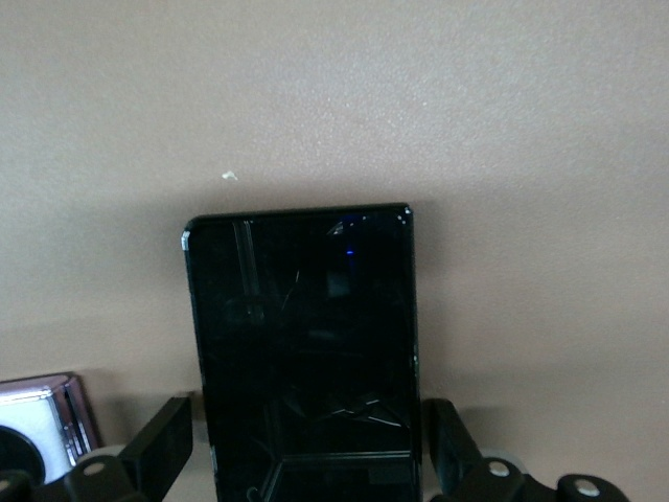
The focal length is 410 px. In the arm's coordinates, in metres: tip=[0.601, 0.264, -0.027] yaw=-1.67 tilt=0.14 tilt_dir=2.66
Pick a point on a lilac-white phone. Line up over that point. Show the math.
Lilac-white phone: pixel (47, 419)
Where the gripper would land: (312, 408)
Gap right in the image ≈ -0.085 m
Gap up in the image ≈ 0.016 m (as if seen from straight overhead; perspective puts the point's pixel below the landing spot)
Image right, in the arm's axes = (cos(yaw), sin(yaw)) = (cos(-1.67), sin(-1.67)) = (-0.099, -0.995)
Image up, in the arm's axes = (-sin(yaw), cos(yaw)) = (0.995, -0.099)
Move = gap right × image right + gap up × image up = -0.085 × (-0.099, -0.995) + 0.016 × (0.995, -0.099) = (0.024, 0.083) m
New position = tip + move = (0.601, 0.264) + (0.024, 0.083) = (0.625, 0.347) m
Length of the move = √(0.024² + 0.083²) = 0.086 m
Lined up already (within 0.02 m)? 0.086 ≥ 0.02, so no
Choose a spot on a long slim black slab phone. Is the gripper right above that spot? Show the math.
Long slim black slab phone: pixel (306, 335)
Where the gripper would land: (312, 408)
Gap right in the image ≈ 0.004 m
Gap up in the image ≈ 0.046 m
Image right, in the arm's axes = (cos(yaw), sin(yaw)) = (cos(-1.67), sin(-1.67)) = (-0.099, -0.995)
Image up, in the arm's axes = (-sin(yaw), cos(yaw)) = (0.995, -0.099)
Move = gap right × image right + gap up × image up = 0.004 × (-0.099, -0.995) + 0.046 × (0.995, -0.099) = (0.045, -0.009) m
New position = tip + move = (0.601, 0.264) + (0.045, -0.009) = (0.646, 0.255) m
Length of the move = √(0.045² + (-0.009)²) = 0.046 m
Lined up (within 0.02 m)? 0.046 ≥ 0.02, so no
